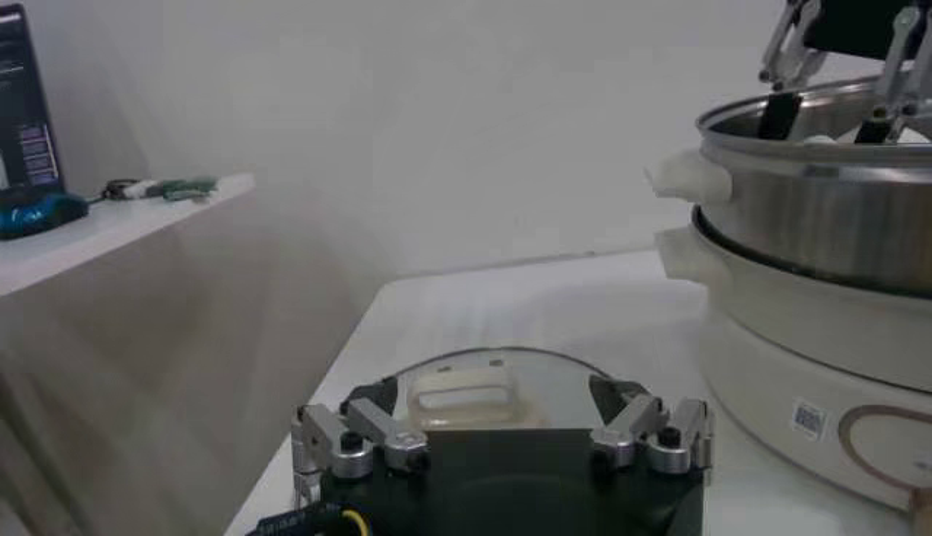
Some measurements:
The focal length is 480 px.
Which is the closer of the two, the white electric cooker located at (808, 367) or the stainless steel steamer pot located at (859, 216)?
The stainless steel steamer pot
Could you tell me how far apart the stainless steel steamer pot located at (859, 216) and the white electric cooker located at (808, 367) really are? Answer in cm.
9.8 centimeters
